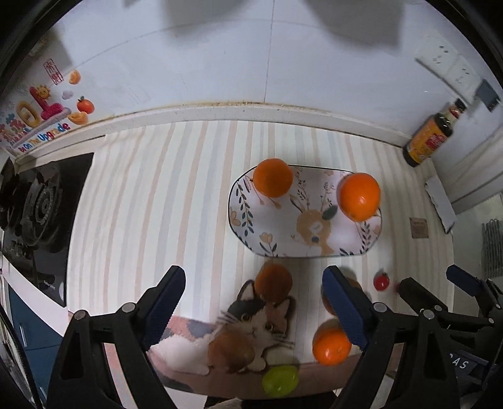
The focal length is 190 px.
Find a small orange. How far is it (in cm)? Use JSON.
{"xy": [273, 176], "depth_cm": 28.2}
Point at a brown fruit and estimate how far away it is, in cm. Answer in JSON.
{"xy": [273, 282], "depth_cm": 24.8}
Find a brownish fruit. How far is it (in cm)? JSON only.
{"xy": [231, 351], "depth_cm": 21.1}
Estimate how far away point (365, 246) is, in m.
0.287
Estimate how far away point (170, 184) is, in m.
0.338
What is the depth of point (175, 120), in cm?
37.9
